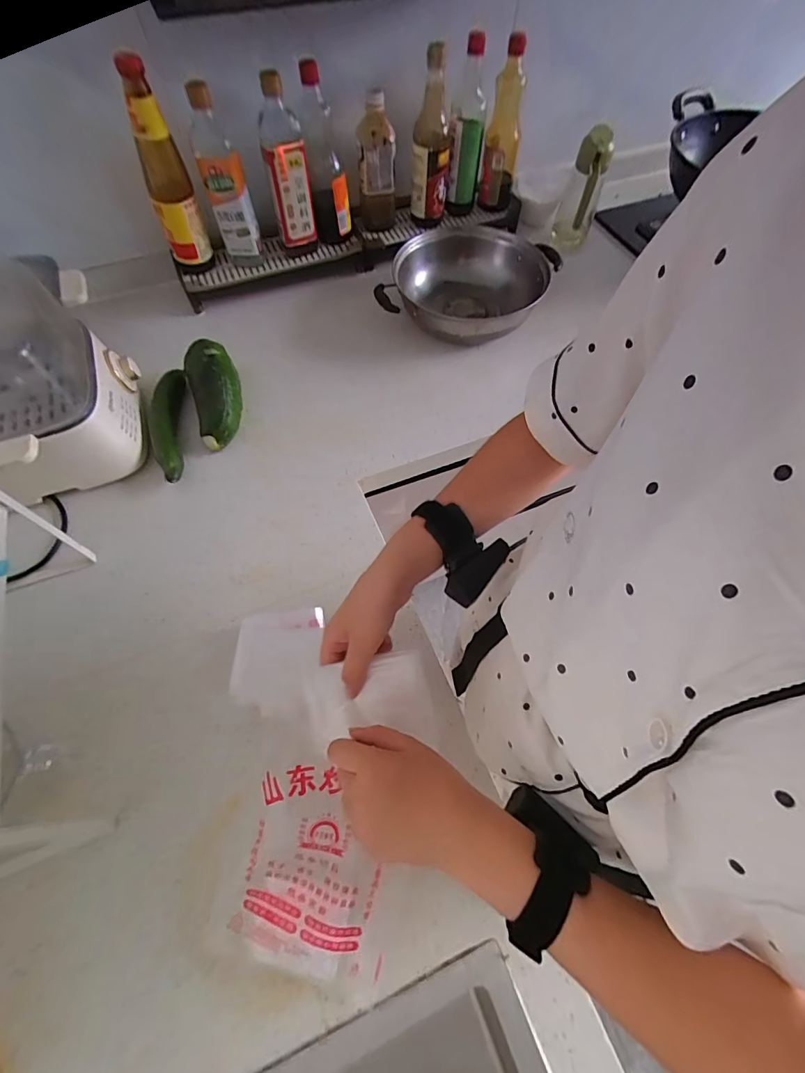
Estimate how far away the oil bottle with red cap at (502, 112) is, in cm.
76.3
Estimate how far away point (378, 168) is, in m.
0.719
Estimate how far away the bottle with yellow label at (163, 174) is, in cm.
66.3
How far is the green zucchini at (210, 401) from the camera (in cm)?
66.6
